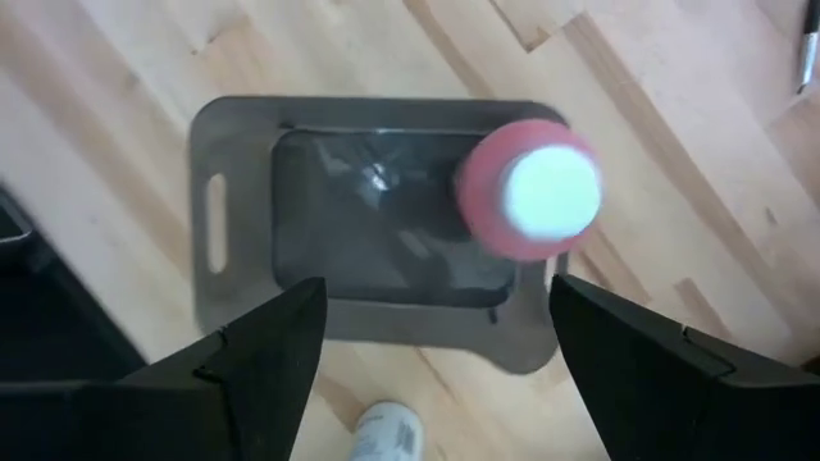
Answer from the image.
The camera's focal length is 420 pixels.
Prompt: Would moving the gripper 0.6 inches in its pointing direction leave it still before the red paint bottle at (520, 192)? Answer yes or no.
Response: Yes.

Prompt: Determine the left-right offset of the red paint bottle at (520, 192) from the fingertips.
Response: 0.9 inches to the right.

